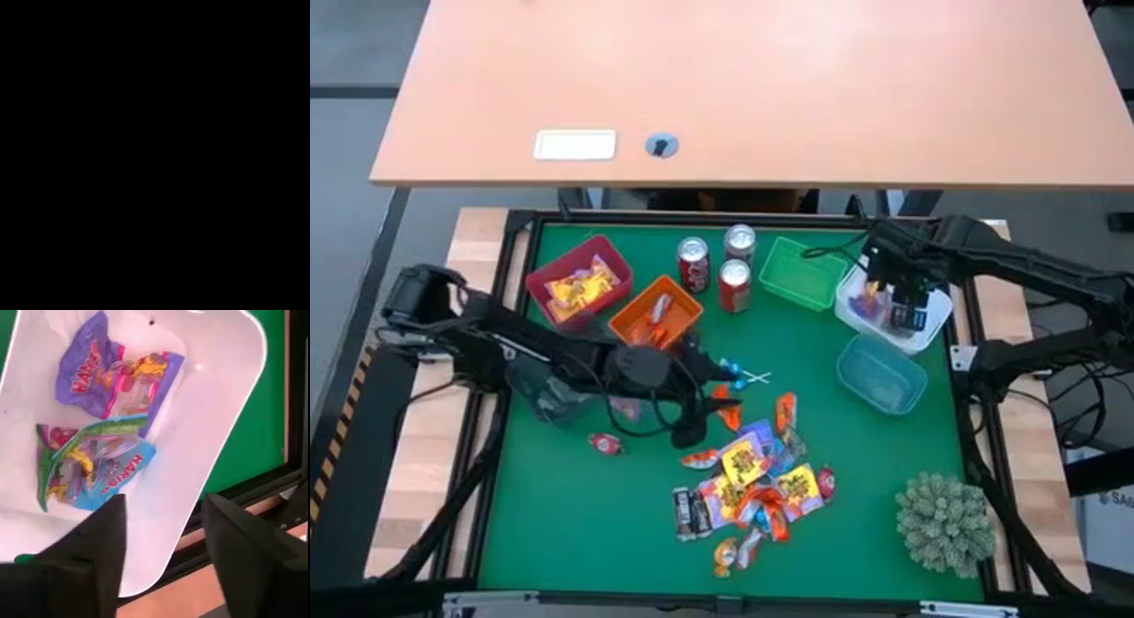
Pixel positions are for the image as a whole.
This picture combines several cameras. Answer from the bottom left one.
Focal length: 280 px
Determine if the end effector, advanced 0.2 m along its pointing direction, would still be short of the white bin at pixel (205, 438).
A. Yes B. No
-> B
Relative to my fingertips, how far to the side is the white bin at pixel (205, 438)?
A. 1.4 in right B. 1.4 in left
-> A
